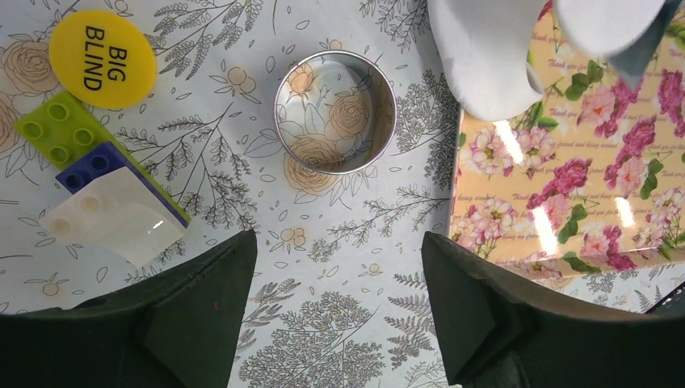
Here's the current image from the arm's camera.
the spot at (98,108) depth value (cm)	19.5
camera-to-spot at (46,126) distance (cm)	18.2
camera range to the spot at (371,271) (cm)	26.6
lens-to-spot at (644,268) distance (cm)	31.9
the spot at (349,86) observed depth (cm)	22.7
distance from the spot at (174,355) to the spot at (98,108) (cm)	17.6
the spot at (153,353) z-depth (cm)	7.0
